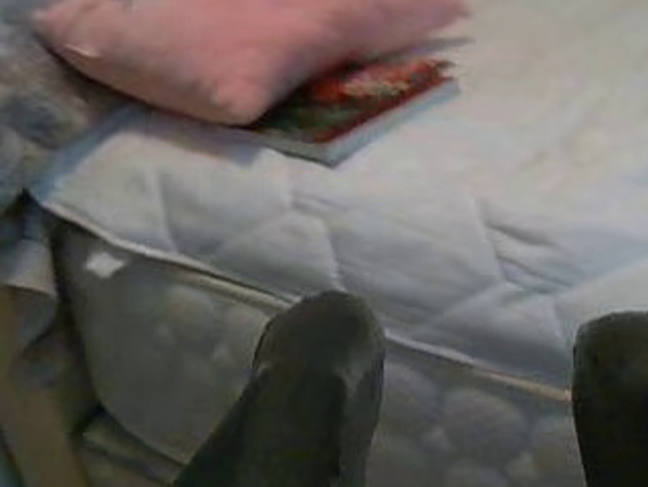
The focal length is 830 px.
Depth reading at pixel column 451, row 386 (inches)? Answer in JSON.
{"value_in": 21.9}
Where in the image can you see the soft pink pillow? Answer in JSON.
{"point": [241, 21]}
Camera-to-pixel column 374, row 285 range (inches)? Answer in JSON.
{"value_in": 22.8}
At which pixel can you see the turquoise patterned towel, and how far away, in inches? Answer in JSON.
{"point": null, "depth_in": null}
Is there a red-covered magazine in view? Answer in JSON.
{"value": true}
